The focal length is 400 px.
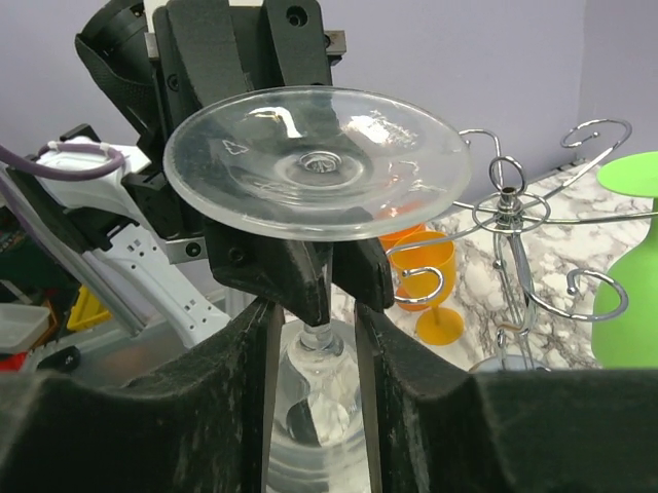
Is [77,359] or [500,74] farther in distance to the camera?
[77,359]

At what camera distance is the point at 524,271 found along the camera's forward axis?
12.51 inches

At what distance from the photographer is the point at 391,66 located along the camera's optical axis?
70.1cm

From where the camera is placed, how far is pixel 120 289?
80.9 centimetres

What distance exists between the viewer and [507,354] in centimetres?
55.6

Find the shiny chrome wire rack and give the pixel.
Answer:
(509, 211)

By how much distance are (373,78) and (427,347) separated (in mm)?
698

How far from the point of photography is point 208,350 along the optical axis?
9.0 cm

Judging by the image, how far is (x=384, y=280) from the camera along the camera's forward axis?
0.380 feet

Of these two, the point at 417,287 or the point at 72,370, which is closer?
the point at 417,287

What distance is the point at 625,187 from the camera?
0.27m

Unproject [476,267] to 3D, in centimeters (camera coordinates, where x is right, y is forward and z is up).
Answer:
(25.6, 71.4, -3.2)

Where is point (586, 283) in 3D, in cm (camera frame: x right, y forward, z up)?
(39.4, 61.9, -5.4)

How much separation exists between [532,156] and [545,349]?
485 millimetres

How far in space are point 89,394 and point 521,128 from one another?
0.93m

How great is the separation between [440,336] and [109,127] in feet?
2.04

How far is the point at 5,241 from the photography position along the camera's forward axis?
6.936ft

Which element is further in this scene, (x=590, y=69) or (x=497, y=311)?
(x=590, y=69)
